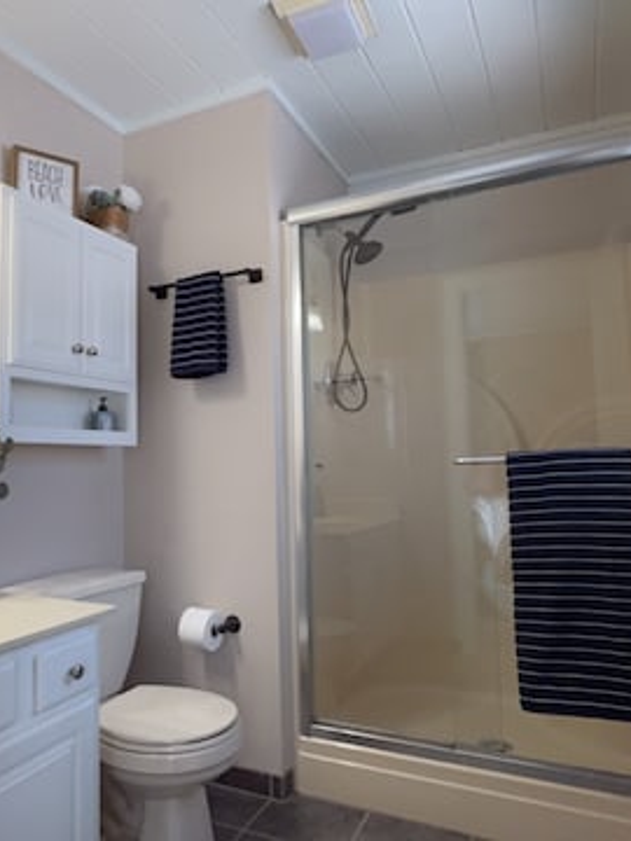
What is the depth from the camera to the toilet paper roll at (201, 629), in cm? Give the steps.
Opposite edges: (177, 635), (224, 635)
Physical size parallel to the image plane: about 15.3 cm
Size in the image = 224 - 177 = 47 px
Focal length: about 620 px
Distance = focal length * physical size / size in the image = 620 * 15.3 / 47 = 201.8 cm
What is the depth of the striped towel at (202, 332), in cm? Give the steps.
Opposite edges: (198, 274), (198, 379)
Physical size parallel to the image plane: about 36.2 cm
Size in the image = 379 - 274 = 105 px
Distance = focal length * physical size / size in the image = 620 * 36.2 / 105 = 213.8 cm
